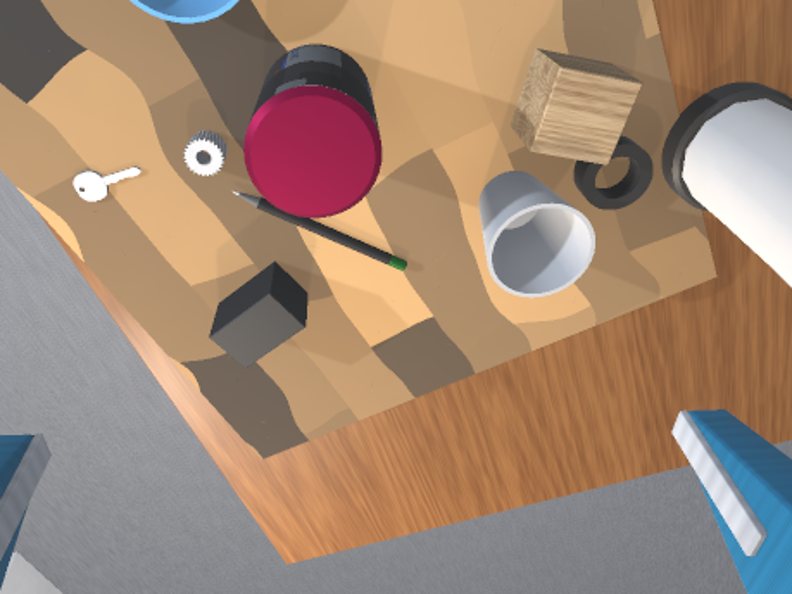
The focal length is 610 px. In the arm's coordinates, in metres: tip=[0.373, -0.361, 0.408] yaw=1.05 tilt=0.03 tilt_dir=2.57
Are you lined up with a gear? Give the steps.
Gear: at (201, 157)
Where the gripper would land: (339, 29)
Error right in the image ≈ -0.099 m
Error up in the image ≈ -0.080 m
Image right, in the arm's axes = (cos(yaw), sin(yaw)) = (cos(1.05), sin(1.05)) = (0.498, 0.867)
Image up, in the arm's axes = (-sin(yaw), cos(yaw)) = (-0.867, 0.498)
Move = error right * image right + error up * image up = -0.099 * (0.498, 0.867) + (-0.080) * (-0.867, 0.498) = (0.020, -0.126) m
New position = tip + move = (0.373, -0.361) + (0.020, -0.126) = (0.393, -0.487) m
Length of the move = sqrt(0.020^2 + (-0.126)^2) = 0.128 m
Lined up (within 0.02 m)? 0.128 >= 0.02, so no
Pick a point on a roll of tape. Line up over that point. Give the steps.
Roll of tape: at (622, 189)
Where the gripper would land: (339, 29)
Error right in the image ≈ 0.204 m
Error up in the image ≈ -0.112 m
Image right, in the arm's axes = (cos(yaw), sin(yaw)) = (cos(1.05), sin(1.05)) = (0.498, 0.867)
Image up, in the arm's axes = (-sin(yaw), cos(yaw)) = (-0.867, 0.498)
Move = error right * image right + error up * image up = 0.204 * (0.498, 0.867) + (-0.112) * (-0.867, 0.498) = (0.199, 0.121) m
New position = tip + move = (0.373, -0.361) + (0.199, 0.121) = (0.572, -0.240) m
Length of the move = sqrt(0.199^2 + 0.121^2) = 0.233 m
Lined up to begin with (within 0.02 m)? 0.233 >= 0.02, so no
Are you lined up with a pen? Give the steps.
Pen: at (326, 232)
Where the gripper would land: (339, 29)
Error right in the image ≈ -0.014 m
Error up in the image ≈ -0.142 m
Image right, in the arm's axes = (cos(yaw), sin(yaw)) = (cos(1.05), sin(1.05)) = (0.498, 0.867)
Image up, in the arm's axes = (-sin(yaw), cos(yaw)) = (-0.867, 0.498)
Move = error right * image right + error up * image up = -0.014 * (0.498, 0.867) + (-0.142) * (-0.867, 0.498) = (0.116, -0.083) m
New position = tip + move = (0.373, -0.361) + (0.116, -0.083) = (0.489, -0.444) m
Length of the move = sqrt(0.116^2 + (-0.083)^2) = 0.143 m
Lined up (within 0.02 m)? 0.143 >= 0.02, so no
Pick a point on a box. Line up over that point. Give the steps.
Box: at (259, 315)
Where the gripper would land: (339, 29)
Error right in the image ≈ -0.066 m
Error up in the image ≈ -0.189 m
Image right, in the arm's axes = (cos(yaw), sin(yaw)) = (cos(1.05), sin(1.05)) = (0.498, 0.867)
Image up, in the arm's axes = (-sin(yaw), cos(yaw)) = (-0.867, 0.498)
Move = error right * image right + error up * image up = -0.066 * (0.498, 0.867) + (-0.189) * (-0.867, 0.498) = (0.131, -0.151) m
New position = tip + move = (0.373, -0.361) + (0.131, -0.151) = (0.504, -0.512) m
Length of the move = sqrt(0.131^2 + (-0.151)^2) = 0.200 m
Lined up to begin with (within 0.02 m)? 0.200 >= 0.02, so no
